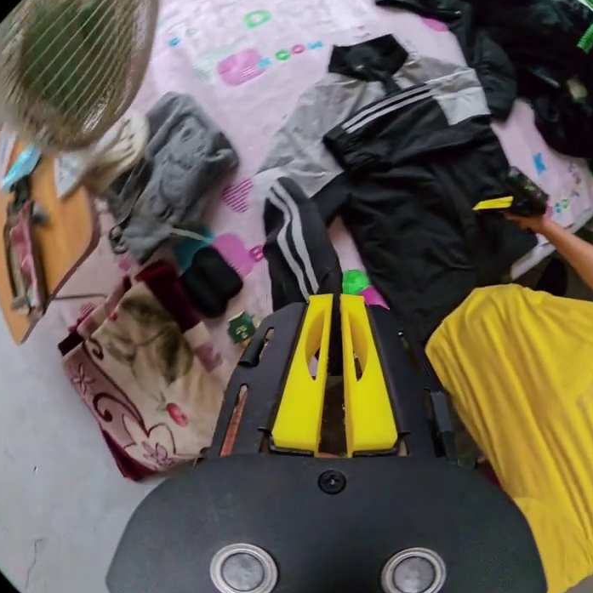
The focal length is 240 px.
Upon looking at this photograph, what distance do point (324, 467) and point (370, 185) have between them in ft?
1.845

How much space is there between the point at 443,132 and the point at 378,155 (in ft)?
0.661

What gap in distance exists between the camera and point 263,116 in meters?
0.506

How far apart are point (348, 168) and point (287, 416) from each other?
0.549 meters

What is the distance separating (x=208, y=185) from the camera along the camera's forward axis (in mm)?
510

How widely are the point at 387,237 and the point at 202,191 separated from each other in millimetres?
453

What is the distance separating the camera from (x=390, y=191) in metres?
0.500

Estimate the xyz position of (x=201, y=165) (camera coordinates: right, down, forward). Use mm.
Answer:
(-214, -282, 460)

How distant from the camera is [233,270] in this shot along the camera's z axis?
1.919 feet

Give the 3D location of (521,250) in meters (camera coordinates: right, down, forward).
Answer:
(0.658, -0.142, 0.499)

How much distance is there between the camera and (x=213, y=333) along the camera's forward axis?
62.2 cm

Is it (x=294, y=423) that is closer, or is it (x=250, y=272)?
(x=294, y=423)

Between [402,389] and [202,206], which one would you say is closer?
[402,389]

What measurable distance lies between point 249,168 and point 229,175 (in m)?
0.055

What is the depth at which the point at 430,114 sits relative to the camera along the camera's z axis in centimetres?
43.8

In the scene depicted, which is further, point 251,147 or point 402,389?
point 251,147

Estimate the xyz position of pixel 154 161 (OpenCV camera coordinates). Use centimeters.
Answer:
(-35.7, -32.7, 48.2)

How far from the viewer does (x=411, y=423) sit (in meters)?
0.060

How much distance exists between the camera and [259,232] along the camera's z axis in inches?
22.71

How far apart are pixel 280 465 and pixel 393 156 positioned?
0.599 m

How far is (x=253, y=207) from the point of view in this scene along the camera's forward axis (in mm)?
563
